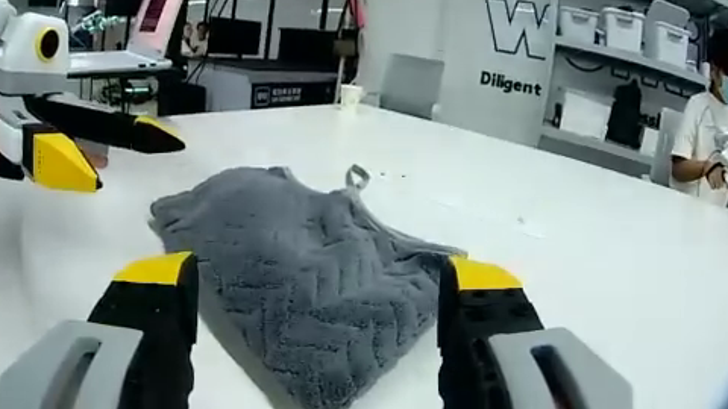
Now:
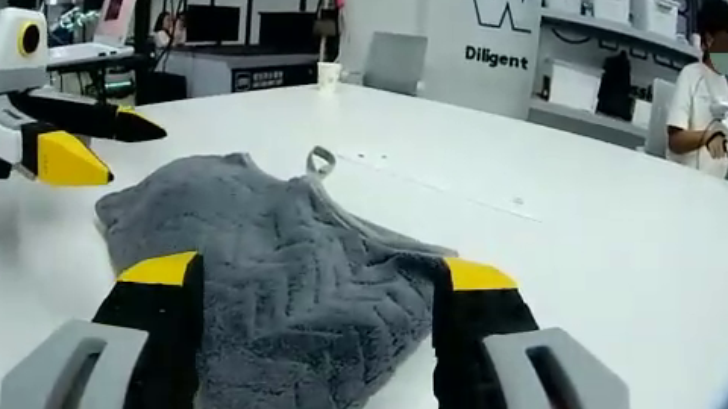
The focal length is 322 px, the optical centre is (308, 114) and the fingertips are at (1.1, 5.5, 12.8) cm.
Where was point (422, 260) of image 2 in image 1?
[439, 258]
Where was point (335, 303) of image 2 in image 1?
[374, 287]
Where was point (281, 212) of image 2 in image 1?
[327, 217]
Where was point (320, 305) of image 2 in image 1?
[363, 287]
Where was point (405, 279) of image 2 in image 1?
[426, 272]
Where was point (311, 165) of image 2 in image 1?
[350, 181]
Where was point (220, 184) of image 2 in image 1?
[272, 192]
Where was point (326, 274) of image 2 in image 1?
[366, 265]
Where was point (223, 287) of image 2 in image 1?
[291, 271]
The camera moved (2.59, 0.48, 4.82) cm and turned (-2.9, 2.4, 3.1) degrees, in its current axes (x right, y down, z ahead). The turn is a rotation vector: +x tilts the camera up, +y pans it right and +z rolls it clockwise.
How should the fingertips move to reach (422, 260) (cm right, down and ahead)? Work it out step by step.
Match in image 1: (439, 258)
Lens distortion: too large to triangulate
Depth by eye: about 16.1 cm
Right of the camera: about 6.4 cm
Down from the camera: about 8.3 cm
Offset = (right, down, depth) - fingertips = (6.4, 8.3, 16.1) - (1.1, 5.5, 12.8) = (5.3, 2.8, 3.3) cm
Is that point where the fingertips would close? no
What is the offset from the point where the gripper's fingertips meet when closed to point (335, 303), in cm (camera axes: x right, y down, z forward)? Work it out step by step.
Match in image 1: (374, 287)
Lens distortion: large, but it mostly cancels out here
With the camera's turn undone = (374, 287) rotated by (2.9, -2.4, -3.1) degrees = (367, 262)
Shift in y = 262 - 303 = -41 px
Pixels from centre = 262 - 114 = 148 px
Depth = (focal length * move down - pixels from centre * move ahead) / shift = (322 * 0.48 - 148 * 4.82) / (-41) = (154.56 - 713.36) / (-41) = -558.8 / (-41) = 13.6 cm
Right of the camera: about 1.3 cm
Down from the camera: about 9.2 cm
Offset = (right, down, depth) - fingertips = (1.3, 9.2, 13.6) - (1.1, 5.5, 12.8) = (0.2, 3.7, 0.8) cm
Is that point where the fingertips would close? no
